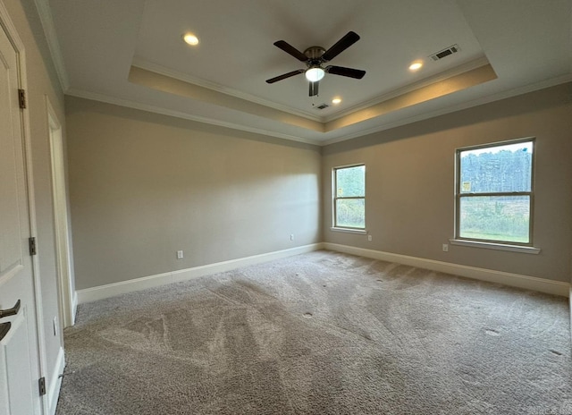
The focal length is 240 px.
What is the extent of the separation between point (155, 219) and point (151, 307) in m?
1.29

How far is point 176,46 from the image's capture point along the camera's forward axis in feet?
8.50

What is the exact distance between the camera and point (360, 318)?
8.16 ft

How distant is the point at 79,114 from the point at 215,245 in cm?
259

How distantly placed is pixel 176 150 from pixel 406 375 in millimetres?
3902

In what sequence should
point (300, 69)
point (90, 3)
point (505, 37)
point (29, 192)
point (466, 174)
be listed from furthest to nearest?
point (466, 174), point (300, 69), point (505, 37), point (90, 3), point (29, 192)

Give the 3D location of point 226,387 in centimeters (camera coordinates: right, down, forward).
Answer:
(-41, 123, 161)

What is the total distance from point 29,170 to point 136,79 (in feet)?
7.02

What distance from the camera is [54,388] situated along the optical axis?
1.51 m

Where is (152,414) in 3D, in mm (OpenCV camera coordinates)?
(-802, 1242, 1415)

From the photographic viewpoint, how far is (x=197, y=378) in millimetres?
1695

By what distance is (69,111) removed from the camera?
2.90 m

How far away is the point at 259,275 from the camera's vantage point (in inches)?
155

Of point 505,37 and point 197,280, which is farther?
point 197,280

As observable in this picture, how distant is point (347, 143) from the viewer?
5.36 m

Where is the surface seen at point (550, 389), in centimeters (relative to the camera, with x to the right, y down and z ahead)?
(173, 119, 154)

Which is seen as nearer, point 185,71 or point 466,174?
point 185,71

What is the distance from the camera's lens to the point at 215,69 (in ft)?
10.0

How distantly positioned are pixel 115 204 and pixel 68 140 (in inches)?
35.9

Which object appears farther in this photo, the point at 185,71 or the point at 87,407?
the point at 185,71

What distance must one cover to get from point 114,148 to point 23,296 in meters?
2.64

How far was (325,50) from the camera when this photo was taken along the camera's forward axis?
8.90 feet

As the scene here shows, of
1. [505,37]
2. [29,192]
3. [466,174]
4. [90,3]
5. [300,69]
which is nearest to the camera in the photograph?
[29,192]
